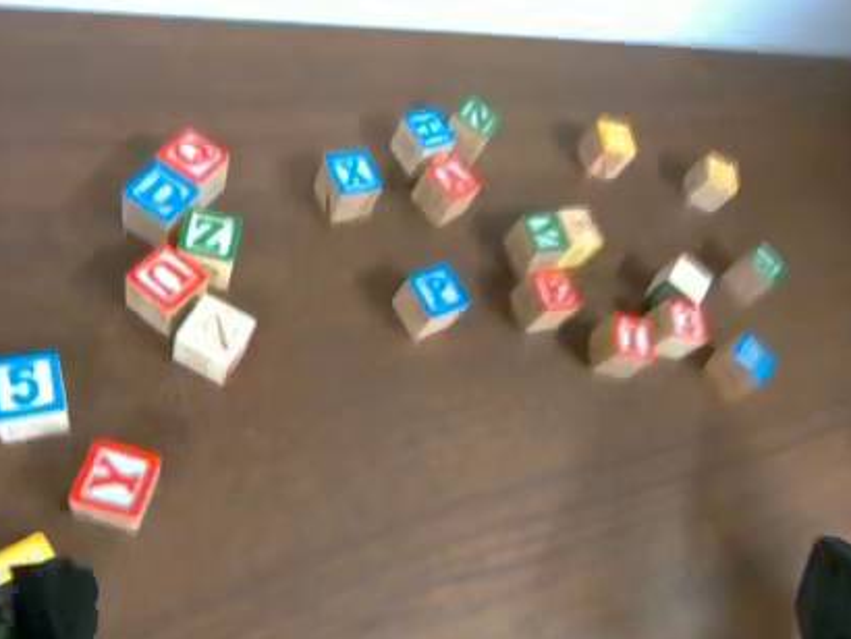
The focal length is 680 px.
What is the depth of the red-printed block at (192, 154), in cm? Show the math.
Actual span: about 3.0 cm
Endpoints: (169, 141), (216, 169)
Apparent span = sqrt((216 - 169)^2 + (169 - 141)^2) = 55 px
Depth = focal length * actual span / apparent span = 680 * 3.0 / 55 = 37.1 cm
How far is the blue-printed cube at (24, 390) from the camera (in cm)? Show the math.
Actual span: about 3.9 cm
Endpoints: (20, 356), (31, 438)
Apparent span = sqrt((31 - 20)^2 + (438 - 356)^2) = 83 px
Depth = focal length * actual span / apparent span = 680 * 3.9 / 83 = 32.0 cm
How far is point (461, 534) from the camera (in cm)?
38.4
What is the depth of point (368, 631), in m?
0.34
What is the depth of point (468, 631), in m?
0.36
